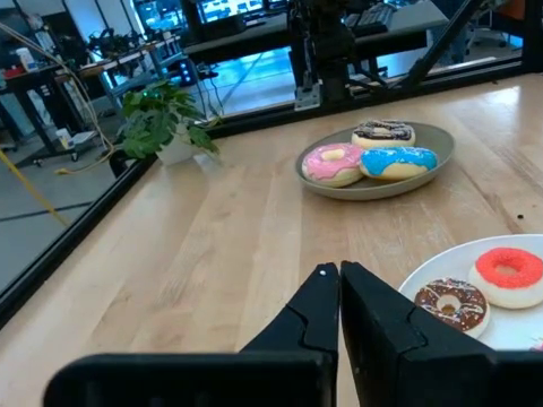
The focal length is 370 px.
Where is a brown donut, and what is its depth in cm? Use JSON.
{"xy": [454, 301], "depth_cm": 24.0}
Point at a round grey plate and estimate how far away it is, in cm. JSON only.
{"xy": [434, 139], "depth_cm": 46.5}
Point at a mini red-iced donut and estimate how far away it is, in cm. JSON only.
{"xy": [507, 273], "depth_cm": 25.0}
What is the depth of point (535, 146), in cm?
43.0
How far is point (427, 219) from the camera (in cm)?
35.7
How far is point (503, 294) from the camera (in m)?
0.236
